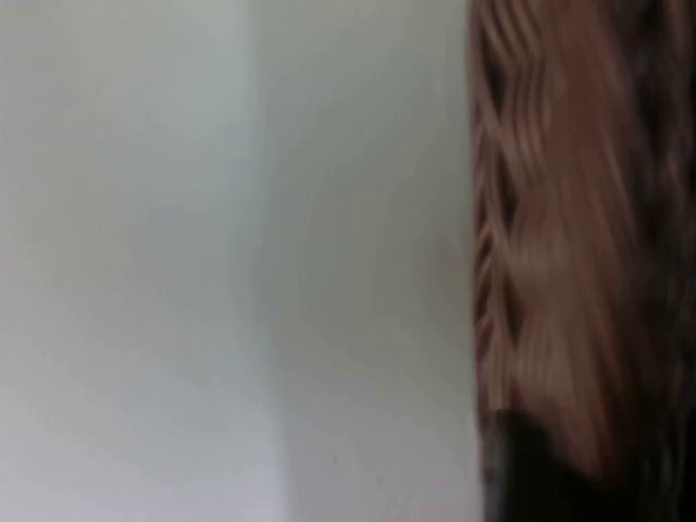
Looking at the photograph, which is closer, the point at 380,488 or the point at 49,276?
the point at 49,276

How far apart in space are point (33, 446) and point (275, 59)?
107 millimetres

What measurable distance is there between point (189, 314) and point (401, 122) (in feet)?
0.24

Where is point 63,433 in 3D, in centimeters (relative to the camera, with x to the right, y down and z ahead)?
(-6.6, 3.7, 15.4)

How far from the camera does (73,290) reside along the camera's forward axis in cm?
15.3

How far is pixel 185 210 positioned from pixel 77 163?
0.083 ft

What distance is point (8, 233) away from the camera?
0.15m

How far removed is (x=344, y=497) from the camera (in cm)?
17.4

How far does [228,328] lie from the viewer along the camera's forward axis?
0.536 feet

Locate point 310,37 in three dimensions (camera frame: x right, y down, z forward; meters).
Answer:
(-0.010, -0.058, 0.166)

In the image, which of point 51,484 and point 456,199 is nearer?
point 51,484

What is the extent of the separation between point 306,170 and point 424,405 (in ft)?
0.23

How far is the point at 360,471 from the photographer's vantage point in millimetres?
175

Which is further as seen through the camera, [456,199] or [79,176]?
[456,199]

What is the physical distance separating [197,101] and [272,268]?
4.3 cm

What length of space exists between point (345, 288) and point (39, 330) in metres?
0.07

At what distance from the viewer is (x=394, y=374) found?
0.18 metres

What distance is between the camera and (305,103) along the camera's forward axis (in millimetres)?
166

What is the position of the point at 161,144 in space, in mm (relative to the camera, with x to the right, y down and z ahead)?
(-45, -30, 157)

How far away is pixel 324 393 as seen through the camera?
17.1 cm

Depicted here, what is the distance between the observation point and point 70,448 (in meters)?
0.15
